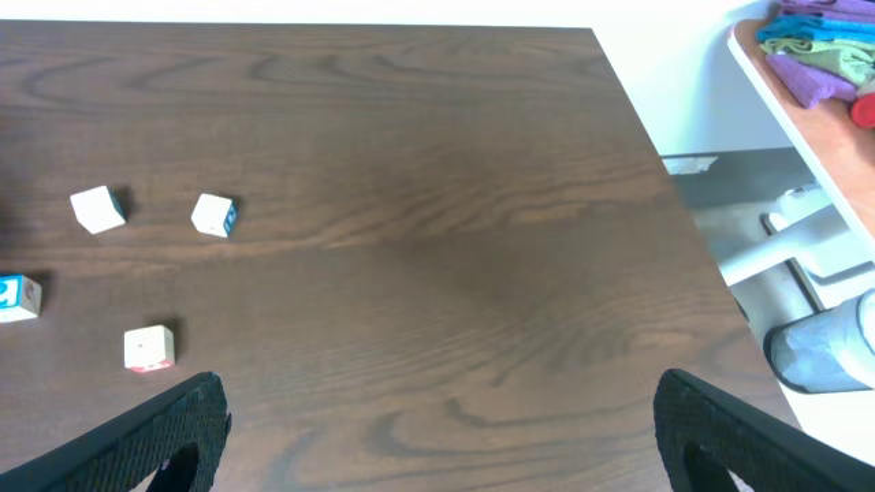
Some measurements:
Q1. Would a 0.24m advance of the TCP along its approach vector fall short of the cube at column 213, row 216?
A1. Yep.

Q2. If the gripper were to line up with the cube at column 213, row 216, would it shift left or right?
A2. left

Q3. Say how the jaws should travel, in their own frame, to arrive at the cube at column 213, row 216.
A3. 0.221m left, 0.087m down and 0.338m forward.

